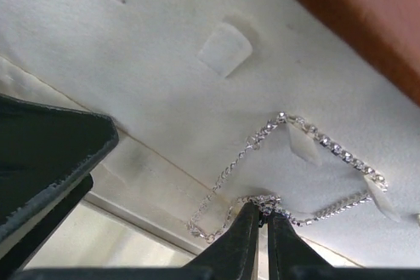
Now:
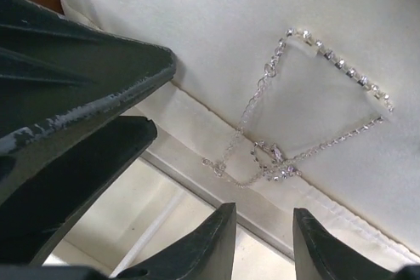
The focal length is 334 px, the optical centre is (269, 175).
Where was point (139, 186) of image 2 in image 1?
[82, 219]
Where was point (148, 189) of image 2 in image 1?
[92, 221]
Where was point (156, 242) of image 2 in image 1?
hidden
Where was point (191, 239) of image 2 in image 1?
on the gripper
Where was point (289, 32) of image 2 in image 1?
moved
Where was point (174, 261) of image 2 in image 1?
on the gripper
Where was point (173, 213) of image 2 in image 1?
[125, 243]
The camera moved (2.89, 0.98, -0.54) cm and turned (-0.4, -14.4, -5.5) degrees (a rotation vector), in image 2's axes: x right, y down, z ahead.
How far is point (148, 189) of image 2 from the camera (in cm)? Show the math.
Same point in image 1: (92, 221)
Lens distortion: small
With the camera's turn undone = (92, 221) rotated by (0.4, 14.4, 5.5) degrees = (186, 203)
Shift in x = 186 - 148 = 38 px
Pixels from centre = 186 - 269 = -83 px
Depth = (focal length × move right - pixels from centre × move ahead) / shift = (334 × 2.89 - (-83) × (-0.54)) / 38 = (965.26 - 44.82) / 38 = 920.44 / 38 = 24.2 cm
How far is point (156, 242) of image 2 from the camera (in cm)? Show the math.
Same point in image 1: hidden, so can't triangulate
Depth by eye ≈ 25.2 cm
